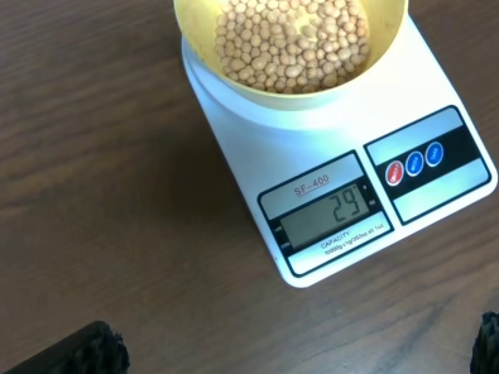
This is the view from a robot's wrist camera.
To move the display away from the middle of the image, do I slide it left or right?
right
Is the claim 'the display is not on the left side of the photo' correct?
yes
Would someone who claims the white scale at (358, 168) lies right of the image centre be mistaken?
no
